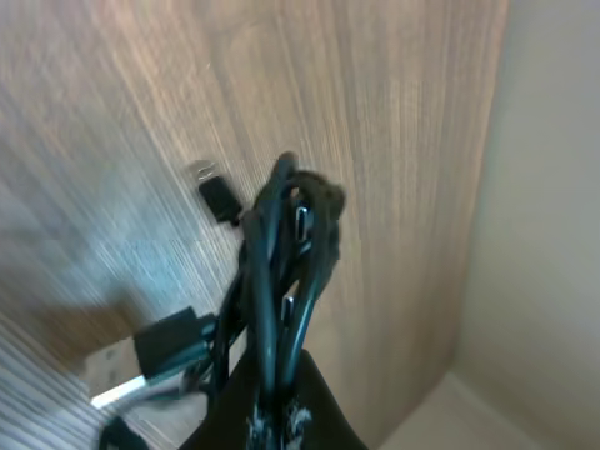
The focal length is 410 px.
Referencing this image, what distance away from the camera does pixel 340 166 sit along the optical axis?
0.364 m

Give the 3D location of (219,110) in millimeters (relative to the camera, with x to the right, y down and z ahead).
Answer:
(-52, -74, 259)

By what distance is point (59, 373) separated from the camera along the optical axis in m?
0.269

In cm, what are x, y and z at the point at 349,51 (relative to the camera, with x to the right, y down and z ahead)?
(3.7, -13.1, 30.9)

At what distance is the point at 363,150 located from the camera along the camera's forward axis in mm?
374

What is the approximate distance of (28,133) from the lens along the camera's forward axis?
7.63 inches

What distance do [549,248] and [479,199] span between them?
4.35 inches

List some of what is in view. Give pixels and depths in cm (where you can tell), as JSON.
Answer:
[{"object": "small black plug", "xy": [210, 191], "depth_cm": 28.3}, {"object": "larger black plug", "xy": [156, 356]}]

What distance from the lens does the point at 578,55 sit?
40.8 cm

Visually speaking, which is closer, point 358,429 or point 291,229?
point 291,229

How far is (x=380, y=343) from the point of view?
0.611 meters

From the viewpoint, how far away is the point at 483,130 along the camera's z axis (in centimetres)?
51.0

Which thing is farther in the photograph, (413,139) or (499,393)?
(499,393)

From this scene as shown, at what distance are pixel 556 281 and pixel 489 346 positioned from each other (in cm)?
26.7

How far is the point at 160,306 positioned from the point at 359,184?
212 mm

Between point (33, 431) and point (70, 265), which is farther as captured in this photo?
point (33, 431)

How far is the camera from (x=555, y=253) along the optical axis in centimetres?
56.1

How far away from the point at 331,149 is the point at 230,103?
4.37 inches
